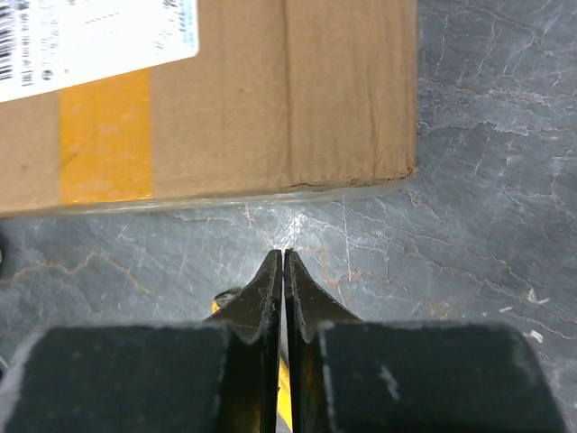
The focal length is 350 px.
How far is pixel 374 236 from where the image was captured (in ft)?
0.84

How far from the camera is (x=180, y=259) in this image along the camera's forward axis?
0.31 meters

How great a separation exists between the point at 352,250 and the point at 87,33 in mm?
202

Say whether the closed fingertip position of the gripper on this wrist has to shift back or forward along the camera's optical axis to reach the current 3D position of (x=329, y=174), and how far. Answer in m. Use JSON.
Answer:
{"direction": "back", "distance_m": 0.037}

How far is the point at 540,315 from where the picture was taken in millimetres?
222

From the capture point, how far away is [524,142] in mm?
225

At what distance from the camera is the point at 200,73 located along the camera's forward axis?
0.13 m

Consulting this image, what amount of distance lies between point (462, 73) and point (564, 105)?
0.212 feet

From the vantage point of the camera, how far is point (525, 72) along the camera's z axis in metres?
0.23

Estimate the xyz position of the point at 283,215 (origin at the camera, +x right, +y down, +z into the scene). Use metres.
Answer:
(-0.003, -0.001, 0.278)

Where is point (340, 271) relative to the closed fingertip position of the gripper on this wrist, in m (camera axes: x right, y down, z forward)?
(0.042, 0.023, 0.114)

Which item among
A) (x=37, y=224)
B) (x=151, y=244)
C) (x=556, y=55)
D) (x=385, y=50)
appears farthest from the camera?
(x=37, y=224)

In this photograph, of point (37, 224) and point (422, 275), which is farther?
point (37, 224)

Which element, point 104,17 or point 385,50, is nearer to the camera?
point 385,50

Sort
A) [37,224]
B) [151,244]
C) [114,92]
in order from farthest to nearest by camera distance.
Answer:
1. [37,224]
2. [151,244]
3. [114,92]

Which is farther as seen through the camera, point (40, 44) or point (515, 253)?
point (515, 253)

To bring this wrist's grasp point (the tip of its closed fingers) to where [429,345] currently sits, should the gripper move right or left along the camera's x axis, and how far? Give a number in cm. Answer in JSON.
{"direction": "right", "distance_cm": 1.6}

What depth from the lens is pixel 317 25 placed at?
11.7cm

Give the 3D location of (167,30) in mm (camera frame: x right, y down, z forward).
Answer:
(-45, -71, 133)

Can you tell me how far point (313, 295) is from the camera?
0.10 meters

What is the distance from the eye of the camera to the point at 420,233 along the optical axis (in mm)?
245

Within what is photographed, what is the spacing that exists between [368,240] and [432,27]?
0.16 metres

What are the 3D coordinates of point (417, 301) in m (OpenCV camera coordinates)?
(0.092, 0.059, 0.246)

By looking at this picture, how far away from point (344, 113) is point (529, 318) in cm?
20.2

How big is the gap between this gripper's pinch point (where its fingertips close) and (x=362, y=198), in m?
0.13

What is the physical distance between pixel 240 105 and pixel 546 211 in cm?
20.9

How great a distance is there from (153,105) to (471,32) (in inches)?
8.61
